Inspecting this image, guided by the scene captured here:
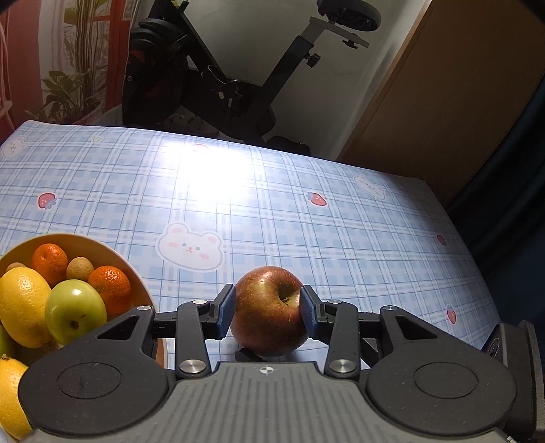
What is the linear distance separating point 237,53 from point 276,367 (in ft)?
4.077

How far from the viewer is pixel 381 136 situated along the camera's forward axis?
0.503 m

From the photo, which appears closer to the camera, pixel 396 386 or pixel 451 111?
pixel 396 386

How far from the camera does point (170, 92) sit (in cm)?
87.4

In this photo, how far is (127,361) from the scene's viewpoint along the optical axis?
5.6cm

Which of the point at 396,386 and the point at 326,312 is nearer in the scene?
the point at 396,386

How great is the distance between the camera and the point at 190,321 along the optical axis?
8.5 centimetres

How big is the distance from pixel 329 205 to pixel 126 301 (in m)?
0.278

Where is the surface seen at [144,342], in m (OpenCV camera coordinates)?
(-0.040, 0.036, 0.070)

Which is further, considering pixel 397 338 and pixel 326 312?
pixel 326 312

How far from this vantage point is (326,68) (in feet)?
3.031

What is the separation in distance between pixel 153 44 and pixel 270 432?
1103mm

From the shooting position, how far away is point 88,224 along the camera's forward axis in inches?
8.44

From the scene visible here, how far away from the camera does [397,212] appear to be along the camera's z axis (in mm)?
396

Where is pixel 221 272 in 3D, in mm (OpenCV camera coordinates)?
(-44, 38, 235)

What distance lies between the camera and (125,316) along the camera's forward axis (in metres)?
0.083

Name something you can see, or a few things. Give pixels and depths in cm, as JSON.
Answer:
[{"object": "blue checked tablecloth", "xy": [340, 245], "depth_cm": 30.4}, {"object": "red apple", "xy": [262, 324], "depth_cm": 14.5}, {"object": "cream bowl", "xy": [111, 253], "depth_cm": 18.0}]

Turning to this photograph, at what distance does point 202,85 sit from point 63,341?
0.969 metres
